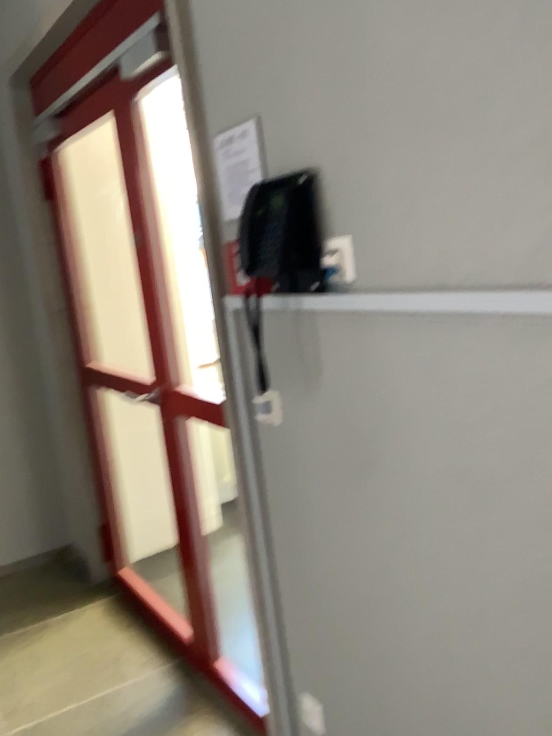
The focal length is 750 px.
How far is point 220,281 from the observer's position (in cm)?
188

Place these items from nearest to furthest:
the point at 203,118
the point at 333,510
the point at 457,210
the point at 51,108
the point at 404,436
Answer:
the point at 457,210, the point at 404,436, the point at 333,510, the point at 203,118, the point at 51,108

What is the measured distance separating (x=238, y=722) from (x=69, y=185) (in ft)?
8.33

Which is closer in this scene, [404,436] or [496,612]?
[496,612]

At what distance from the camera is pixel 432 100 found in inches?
46.4

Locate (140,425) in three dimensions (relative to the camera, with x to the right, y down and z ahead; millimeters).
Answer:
(-688, 291, 3773)

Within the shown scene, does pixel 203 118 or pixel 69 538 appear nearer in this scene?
pixel 203 118

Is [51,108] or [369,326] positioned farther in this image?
[51,108]

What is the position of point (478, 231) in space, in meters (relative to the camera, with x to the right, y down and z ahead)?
(0.31, -0.21, 1.16)

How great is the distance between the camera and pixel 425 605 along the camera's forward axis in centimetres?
147

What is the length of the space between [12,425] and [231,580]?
1.40 m

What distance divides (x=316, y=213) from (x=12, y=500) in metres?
2.99

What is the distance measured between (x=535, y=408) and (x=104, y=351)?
121 inches

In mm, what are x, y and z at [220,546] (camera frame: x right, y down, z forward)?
(-292, 943, 3998)

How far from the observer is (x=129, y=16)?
2.21 m

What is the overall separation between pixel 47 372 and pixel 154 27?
7.53 ft

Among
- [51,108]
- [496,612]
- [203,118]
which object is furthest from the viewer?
[51,108]

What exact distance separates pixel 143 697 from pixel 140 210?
172 cm

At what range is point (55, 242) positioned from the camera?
322 centimetres

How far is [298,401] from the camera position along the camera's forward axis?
1.73 metres

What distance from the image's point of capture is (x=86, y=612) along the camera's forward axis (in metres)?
3.40

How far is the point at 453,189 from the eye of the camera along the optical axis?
3.88 ft

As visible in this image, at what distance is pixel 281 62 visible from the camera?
4.97 feet
